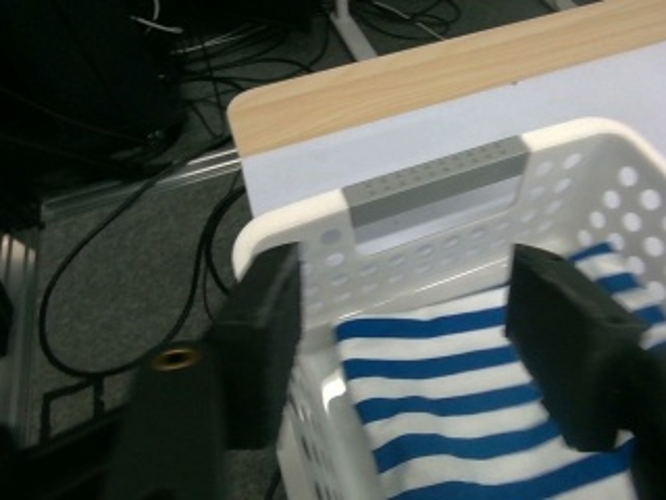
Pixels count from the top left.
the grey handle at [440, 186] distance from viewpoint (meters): 0.181
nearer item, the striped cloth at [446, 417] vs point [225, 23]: striped cloth at [446, 417]
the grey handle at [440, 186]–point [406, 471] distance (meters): 0.110
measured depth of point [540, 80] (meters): 0.312
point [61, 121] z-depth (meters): 1.085
